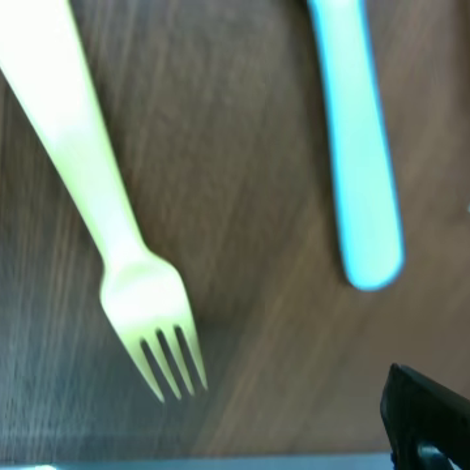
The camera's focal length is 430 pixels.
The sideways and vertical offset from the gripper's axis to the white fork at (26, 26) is 0.033 metres left and 0.073 metres up.
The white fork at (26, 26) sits 0.086 metres from the gripper's fingertips.
